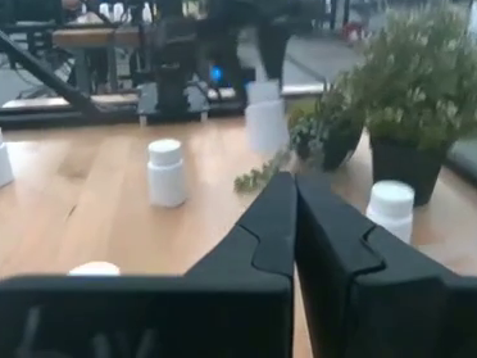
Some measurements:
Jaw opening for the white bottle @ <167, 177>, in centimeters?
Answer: approx. 4.0 cm
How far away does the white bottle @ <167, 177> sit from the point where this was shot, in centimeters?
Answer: approx. 46.1 cm
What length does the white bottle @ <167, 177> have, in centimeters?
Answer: approx. 7.6 cm
